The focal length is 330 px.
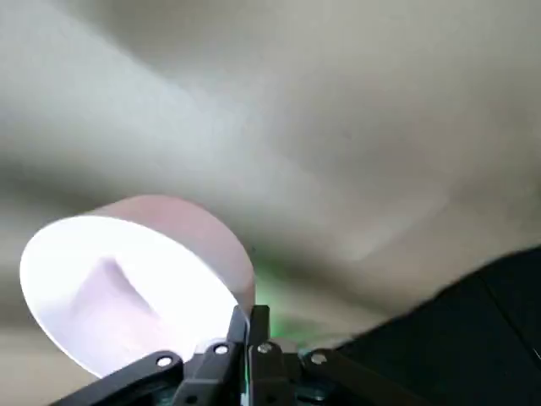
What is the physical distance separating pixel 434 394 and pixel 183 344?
2.353 ft

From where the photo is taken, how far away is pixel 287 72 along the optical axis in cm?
27.9

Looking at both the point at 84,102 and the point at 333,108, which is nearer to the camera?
the point at 84,102

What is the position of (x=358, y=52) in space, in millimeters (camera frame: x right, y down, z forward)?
(74, -130, 277)

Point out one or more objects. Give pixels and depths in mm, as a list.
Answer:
- pink bowl (139,283): 201 mm

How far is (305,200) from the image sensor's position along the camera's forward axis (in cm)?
40.6

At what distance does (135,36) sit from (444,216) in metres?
0.461

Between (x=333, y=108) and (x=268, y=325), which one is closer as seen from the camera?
(x=268, y=325)

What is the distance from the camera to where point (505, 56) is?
1.004ft

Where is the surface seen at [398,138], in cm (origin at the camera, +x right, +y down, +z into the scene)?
(13.9, -7.3, 35.8)

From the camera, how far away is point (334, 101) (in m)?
0.308

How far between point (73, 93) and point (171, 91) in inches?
2.97

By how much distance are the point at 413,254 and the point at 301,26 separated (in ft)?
1.453

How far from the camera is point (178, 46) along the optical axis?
0.808 feet

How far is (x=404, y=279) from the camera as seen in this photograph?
2.078 ft

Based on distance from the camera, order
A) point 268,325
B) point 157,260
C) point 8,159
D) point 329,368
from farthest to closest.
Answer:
point 8,159, point 157,260, point 268,325, point 329,368

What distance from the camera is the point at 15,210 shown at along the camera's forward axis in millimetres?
332

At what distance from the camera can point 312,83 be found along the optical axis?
11.44 inches
